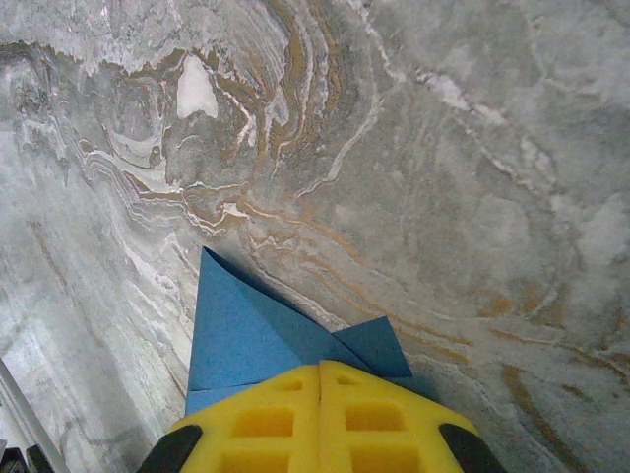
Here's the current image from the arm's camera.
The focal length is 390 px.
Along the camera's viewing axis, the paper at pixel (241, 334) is 0.116m out.
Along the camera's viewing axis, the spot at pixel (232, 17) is 0.096m out.
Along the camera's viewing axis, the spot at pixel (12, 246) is 0.326m out.
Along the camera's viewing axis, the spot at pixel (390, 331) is 0.081m out.
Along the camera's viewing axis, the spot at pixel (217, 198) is 0.114m out.
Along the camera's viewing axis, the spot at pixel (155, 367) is 0.166m out.
